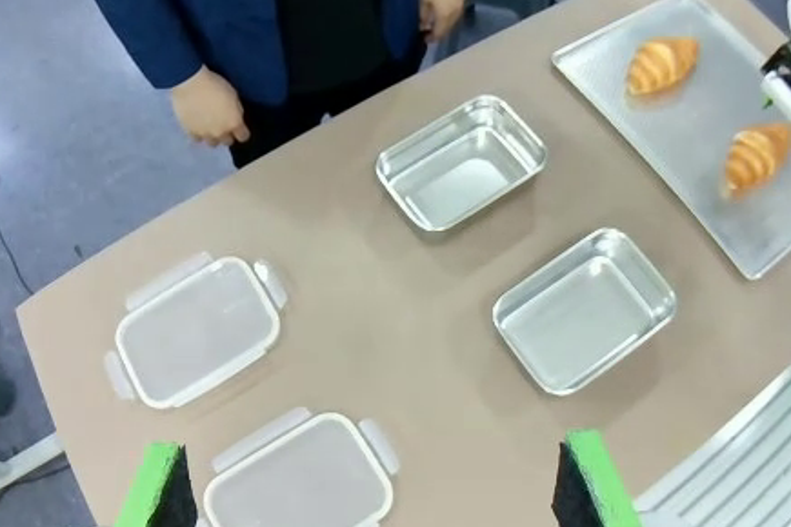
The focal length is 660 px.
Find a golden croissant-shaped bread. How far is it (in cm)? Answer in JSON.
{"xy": [664, 60], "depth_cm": 80.4}
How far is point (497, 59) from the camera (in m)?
0.881
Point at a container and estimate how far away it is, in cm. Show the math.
Position in the image: (475, 153)
Endpoints: (399, 203), (522, 123)
Span in pixels = √((522 − 399)² + (203 − 123)²) = 147 px
Physical span ≈ 18.2 cm
Depth = focal length × physical span ÷ span in pixels = 660 × 18.2 ÷ 147 = 81.7 cm
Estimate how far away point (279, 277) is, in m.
0.775
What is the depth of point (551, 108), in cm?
84.0
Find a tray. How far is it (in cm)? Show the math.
Position in the image: (600, 298)
Endpoints: (519, 357), (650, 265)
Span in pixels = √((650 − 519)² + (357 − 265)²) = 160 px
Physical span ≈ 18.0 cm
Depth = focal length × physical span ÷ span in pixels = 660 × 18.0 ÷ 160 = 74.2 cm
